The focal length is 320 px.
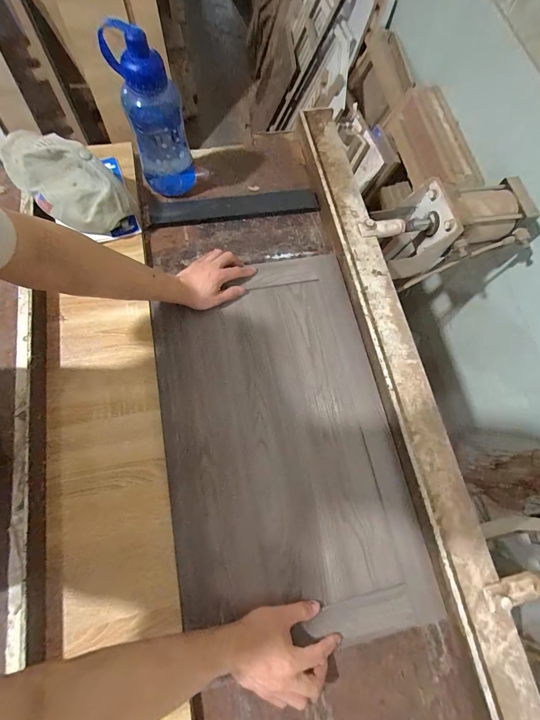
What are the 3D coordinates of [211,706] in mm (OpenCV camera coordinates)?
(-80, 473, 443)

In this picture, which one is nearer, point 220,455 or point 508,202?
point 220,455

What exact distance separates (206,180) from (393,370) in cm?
57.5

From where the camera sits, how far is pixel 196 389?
1.895 ft

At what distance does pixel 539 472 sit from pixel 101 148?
1.293 metres

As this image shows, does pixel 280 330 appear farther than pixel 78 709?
Yes

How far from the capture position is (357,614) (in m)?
0.485

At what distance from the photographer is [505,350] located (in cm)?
92.5

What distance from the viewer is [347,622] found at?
48.0 cm

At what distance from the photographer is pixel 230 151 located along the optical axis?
74.1 centimetres

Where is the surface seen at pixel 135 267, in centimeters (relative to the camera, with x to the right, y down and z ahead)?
(-20.3, -13.8, 48.7)

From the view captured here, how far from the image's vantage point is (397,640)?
0.489m

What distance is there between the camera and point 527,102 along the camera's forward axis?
0.902m

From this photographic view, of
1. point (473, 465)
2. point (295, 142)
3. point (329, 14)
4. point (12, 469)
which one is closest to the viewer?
point (12, 469)

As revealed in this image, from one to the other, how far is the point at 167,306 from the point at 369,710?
70.5 cm

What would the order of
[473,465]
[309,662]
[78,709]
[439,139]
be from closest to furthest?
[78,709] → [309,662] → [439,139] → [473,465]

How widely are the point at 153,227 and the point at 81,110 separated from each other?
111.8 centimetres

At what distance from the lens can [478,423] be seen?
3.375 feet

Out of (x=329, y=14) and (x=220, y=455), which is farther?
(x=329, y=14)

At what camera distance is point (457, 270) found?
101.9cm

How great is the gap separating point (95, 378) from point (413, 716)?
698 millimetres

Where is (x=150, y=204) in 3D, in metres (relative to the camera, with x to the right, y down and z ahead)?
(-0.254, -0.329, 0.688)

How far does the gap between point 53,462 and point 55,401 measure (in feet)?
0.317
